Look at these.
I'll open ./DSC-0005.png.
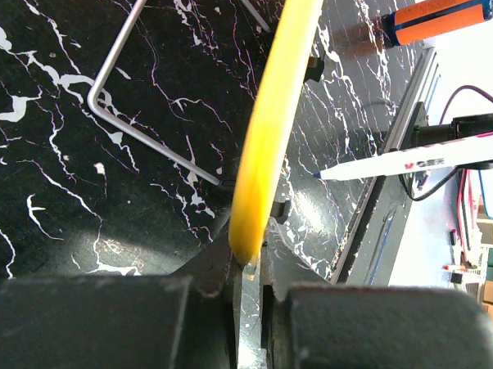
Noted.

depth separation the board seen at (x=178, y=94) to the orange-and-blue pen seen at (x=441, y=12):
244 mm
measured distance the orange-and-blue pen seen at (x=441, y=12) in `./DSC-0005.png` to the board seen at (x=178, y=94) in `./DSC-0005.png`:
461 mm
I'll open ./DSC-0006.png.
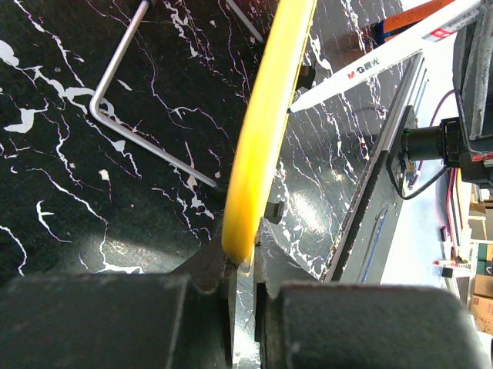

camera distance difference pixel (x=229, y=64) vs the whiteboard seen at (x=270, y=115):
169 mm
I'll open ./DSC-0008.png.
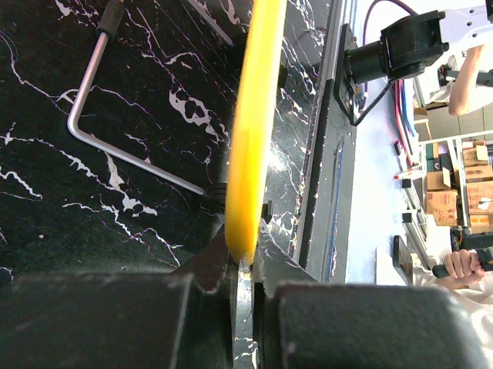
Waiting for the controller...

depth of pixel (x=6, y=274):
137 mm
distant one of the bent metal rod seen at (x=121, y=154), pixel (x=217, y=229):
pixel (x=217, y=229)
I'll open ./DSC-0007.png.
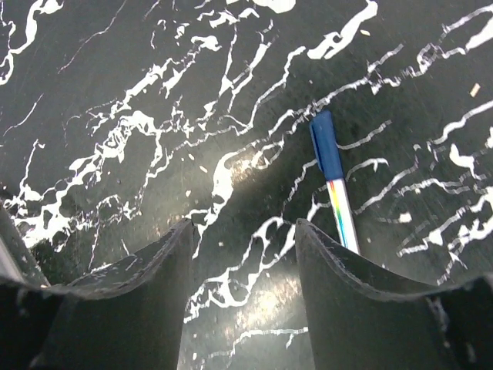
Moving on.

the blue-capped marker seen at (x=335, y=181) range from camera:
194 mm
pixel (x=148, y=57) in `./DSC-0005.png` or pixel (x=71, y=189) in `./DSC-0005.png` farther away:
pixel (x=148, y=57) in `./DSC-0005.png`
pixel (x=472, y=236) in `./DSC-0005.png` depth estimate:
1009 mm
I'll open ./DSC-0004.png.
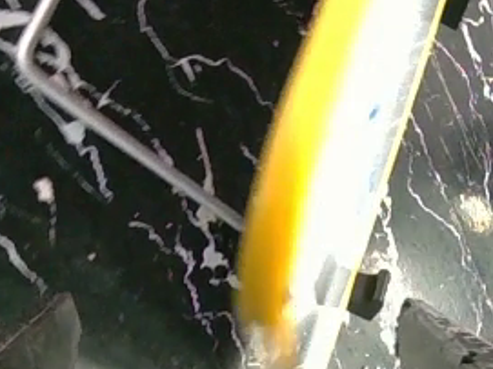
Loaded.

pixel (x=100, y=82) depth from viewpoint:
227 mm
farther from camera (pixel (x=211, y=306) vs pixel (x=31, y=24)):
pixel (x=211, y=306)
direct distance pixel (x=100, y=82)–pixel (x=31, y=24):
28 mm
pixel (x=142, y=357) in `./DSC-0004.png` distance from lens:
234 mm
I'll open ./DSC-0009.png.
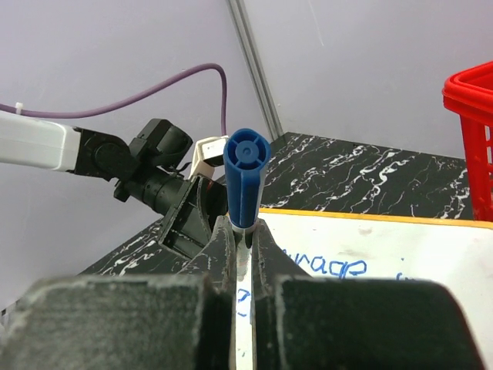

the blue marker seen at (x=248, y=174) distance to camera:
81 mm
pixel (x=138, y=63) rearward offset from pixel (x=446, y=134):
112 mm
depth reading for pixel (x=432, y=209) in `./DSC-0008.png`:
3316 mm
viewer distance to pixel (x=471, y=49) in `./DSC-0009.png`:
454 mm
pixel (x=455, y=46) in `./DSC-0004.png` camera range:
389 mm
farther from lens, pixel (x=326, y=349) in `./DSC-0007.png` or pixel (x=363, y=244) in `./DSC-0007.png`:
pixel (x=363, y=244) in `./DSC-0007.png`
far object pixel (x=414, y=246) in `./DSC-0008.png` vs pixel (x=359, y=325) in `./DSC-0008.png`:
pixel (x=414, y=246) in `./DSC-0008.png`
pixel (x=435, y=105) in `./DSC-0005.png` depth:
731 mm
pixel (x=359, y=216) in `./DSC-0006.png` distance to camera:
447 mm
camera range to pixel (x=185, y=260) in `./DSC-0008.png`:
220 mm
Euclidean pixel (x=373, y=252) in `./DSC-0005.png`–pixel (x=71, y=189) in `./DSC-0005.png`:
414 mm
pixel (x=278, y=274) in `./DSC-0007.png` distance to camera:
207 mm
